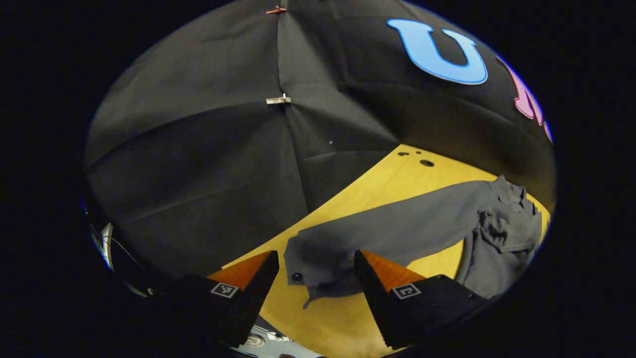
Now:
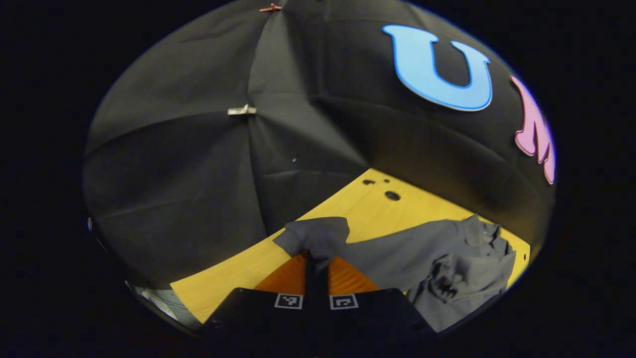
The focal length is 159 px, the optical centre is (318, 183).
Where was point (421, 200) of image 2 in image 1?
[452, 165]
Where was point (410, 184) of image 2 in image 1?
[439, 154]
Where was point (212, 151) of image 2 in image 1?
[254, 138]
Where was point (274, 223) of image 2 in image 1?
[315, 205]
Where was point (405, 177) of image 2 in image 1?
[434, 149]
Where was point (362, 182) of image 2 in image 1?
[397, 154]
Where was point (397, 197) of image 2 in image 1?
[431, 163]
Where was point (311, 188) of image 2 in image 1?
[350, 168]
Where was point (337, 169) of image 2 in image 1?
[371, 147]
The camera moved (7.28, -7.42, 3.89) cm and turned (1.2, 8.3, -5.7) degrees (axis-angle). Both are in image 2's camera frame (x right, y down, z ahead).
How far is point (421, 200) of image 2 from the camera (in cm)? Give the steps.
Match in image 1: (452, 165)
Lens distortion: too large to triangulate
Depth by eye: about 44.8 cm
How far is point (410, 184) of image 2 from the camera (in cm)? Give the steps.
Match in image 1: (439, 154)
Lens distortion: too large to triangulate
Depth by eye: about 52.8 cm
